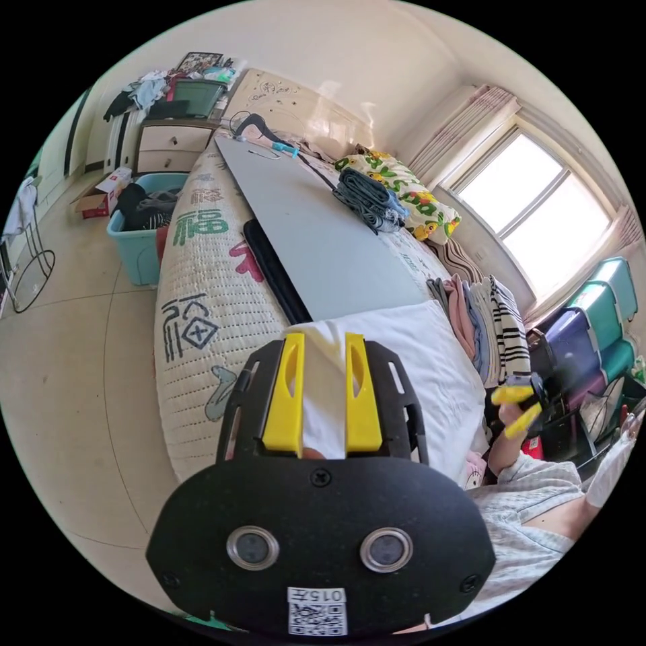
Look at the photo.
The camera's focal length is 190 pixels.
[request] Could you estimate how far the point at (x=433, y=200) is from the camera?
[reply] About 109.2 cm.
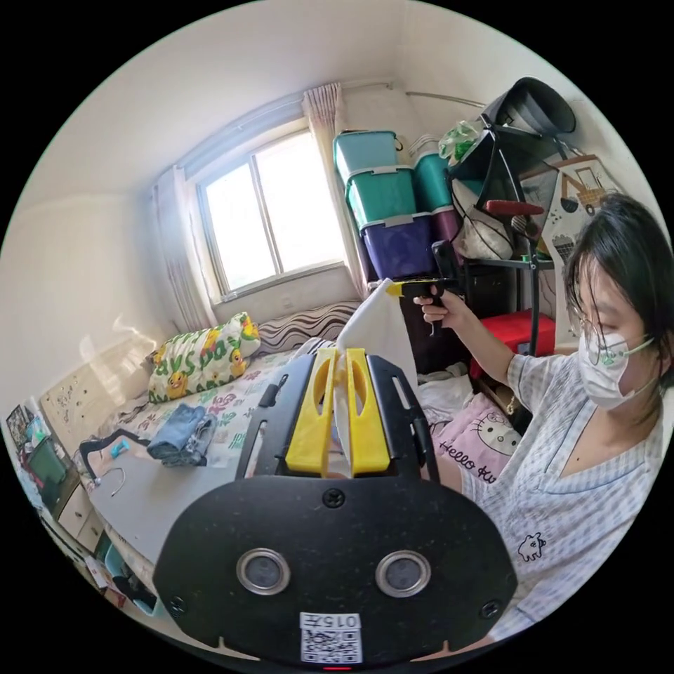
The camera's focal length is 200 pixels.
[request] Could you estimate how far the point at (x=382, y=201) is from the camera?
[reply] About 87.2 cm.
